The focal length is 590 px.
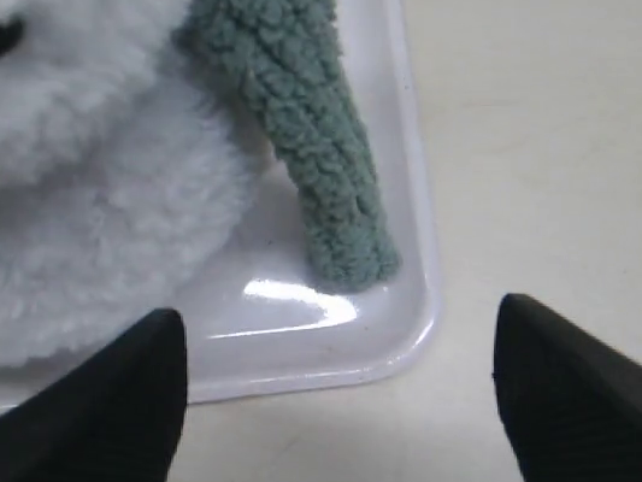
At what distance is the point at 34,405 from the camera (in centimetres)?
8.2

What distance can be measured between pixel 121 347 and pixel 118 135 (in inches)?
1.67

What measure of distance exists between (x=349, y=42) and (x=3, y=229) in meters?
0.168

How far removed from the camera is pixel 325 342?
0.214 meters

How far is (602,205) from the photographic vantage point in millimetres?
237

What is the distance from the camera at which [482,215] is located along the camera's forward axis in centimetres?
23.2

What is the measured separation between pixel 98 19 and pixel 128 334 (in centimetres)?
5.2

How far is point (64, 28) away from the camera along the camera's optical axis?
79 mm

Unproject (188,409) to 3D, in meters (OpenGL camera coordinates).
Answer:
(-0.045, -0.057, -0.206)

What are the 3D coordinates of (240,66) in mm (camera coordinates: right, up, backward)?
(-16, 35, -118)

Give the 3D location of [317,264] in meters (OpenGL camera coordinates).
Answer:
(-0.001, -0.008, -0.196)

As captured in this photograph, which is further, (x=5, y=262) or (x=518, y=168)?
(x=518, y=168)

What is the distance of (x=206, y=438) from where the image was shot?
0.669 ft

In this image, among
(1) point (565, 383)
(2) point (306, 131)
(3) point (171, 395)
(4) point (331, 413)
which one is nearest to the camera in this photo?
(1) point (565, 383)

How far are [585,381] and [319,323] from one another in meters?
0.137

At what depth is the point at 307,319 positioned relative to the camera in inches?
8.50

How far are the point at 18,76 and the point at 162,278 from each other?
77mm

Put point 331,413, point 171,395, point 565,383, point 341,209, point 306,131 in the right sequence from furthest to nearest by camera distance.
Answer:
point 331,413, point 341,209, point 306,131, point 171,395, point 565,383

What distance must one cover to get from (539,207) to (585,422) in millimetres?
162

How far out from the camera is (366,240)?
0.188 m

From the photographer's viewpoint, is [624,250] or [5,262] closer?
[5,262]

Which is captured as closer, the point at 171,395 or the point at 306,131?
the point at 171,395

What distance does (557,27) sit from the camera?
10.12 inches
